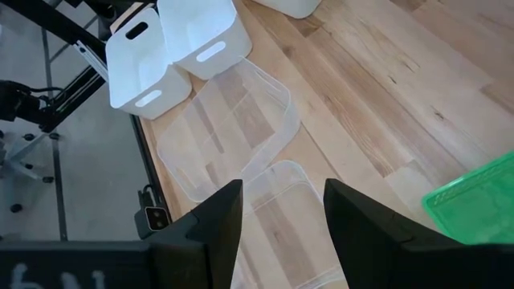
- sideways and up-down fingertip shift to the green basket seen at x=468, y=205: right: 0.220 meters and down: 0.107 meters
- the green basket forward offset from the gripper tips along the tool axis: 0.153 meters
